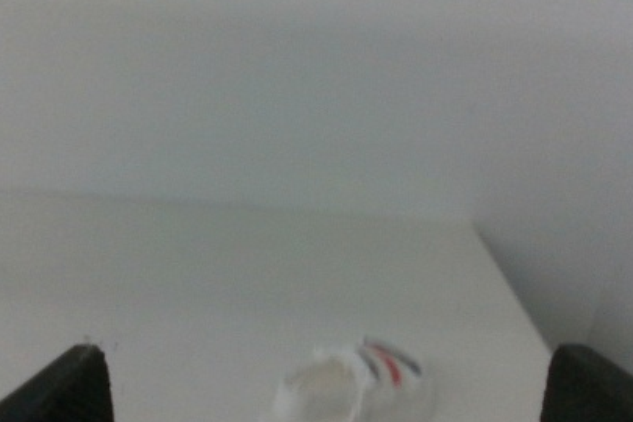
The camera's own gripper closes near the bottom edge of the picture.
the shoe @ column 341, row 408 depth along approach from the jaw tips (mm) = 231
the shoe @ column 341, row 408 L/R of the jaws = right
